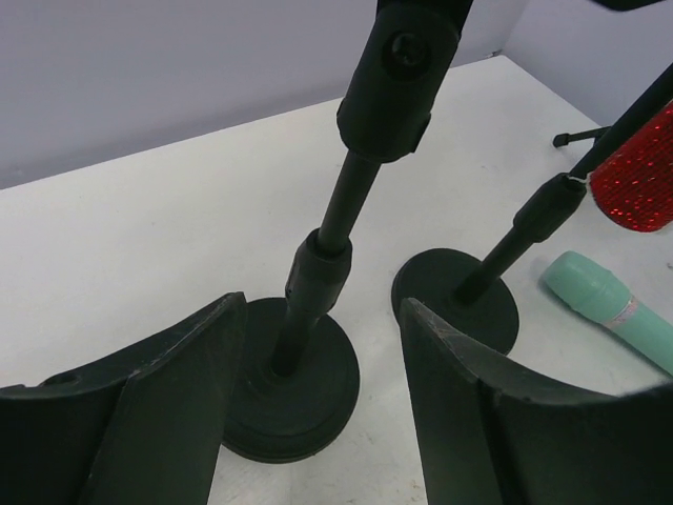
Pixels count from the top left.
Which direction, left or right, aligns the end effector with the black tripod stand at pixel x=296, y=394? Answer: left
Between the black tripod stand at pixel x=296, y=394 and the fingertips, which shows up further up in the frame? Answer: The fingertips.
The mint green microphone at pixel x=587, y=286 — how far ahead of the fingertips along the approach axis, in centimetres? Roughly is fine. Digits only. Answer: 13
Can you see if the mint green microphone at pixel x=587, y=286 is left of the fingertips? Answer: No.
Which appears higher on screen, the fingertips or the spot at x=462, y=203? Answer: The spot at x=462, y=203.
